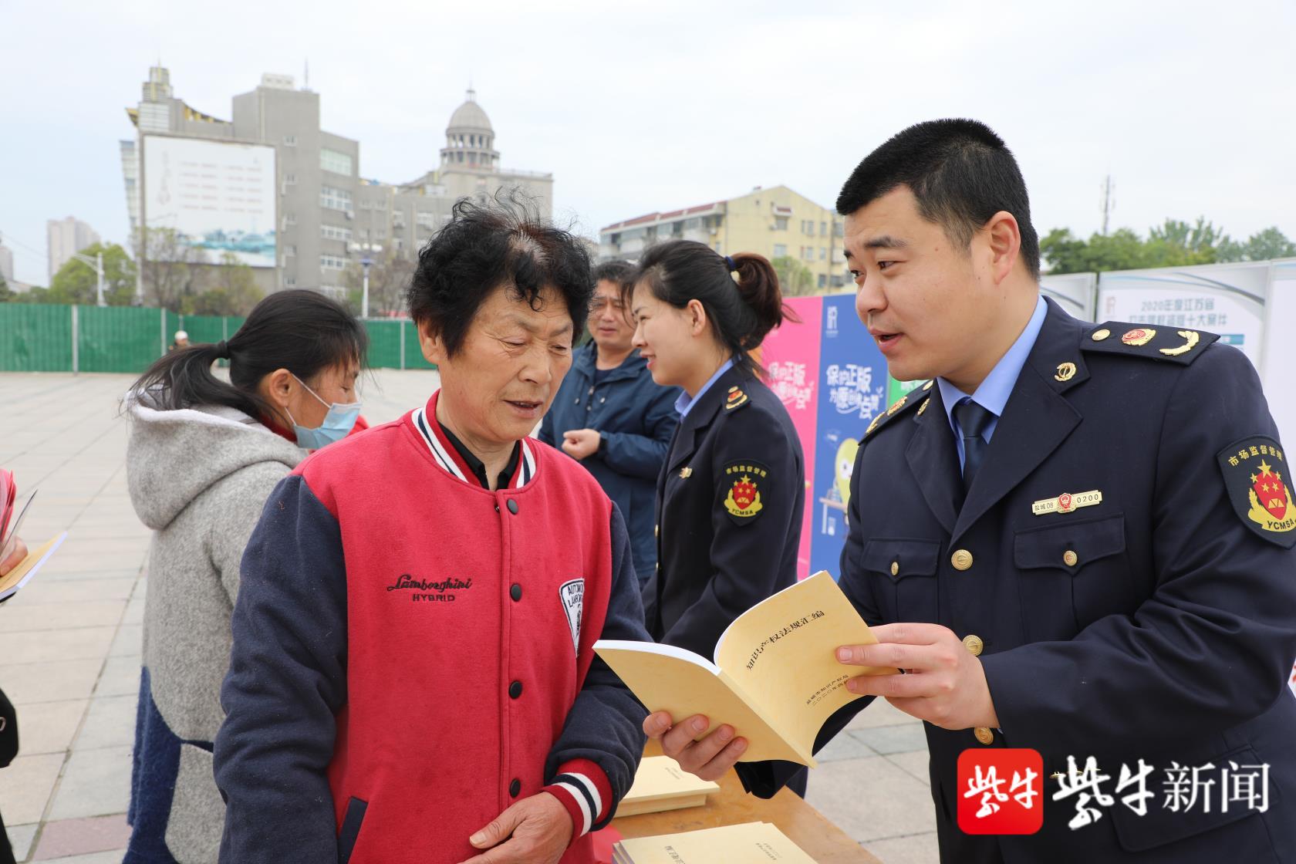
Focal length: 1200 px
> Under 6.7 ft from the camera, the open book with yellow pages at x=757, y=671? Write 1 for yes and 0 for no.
1
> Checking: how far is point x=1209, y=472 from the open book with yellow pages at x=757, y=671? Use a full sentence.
Between point x=1209, y=472 and the open book with yellow pages at x=757, y=671, the distance is 1.5 ft.
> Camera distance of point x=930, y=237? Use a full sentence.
Judging by eye, point x=930, y=237 is 4.1 ft from the camera.
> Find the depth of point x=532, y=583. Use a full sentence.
The distance from the camera to point x=532, y=583 is 4.2 ft.
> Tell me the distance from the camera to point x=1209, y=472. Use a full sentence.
Along the camera's viewing axis, point x=1209, y=472 is 3.8 ft out.
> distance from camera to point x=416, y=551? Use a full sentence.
Looking through the camera, point x=416, y=551 is about 4.1 ft away.
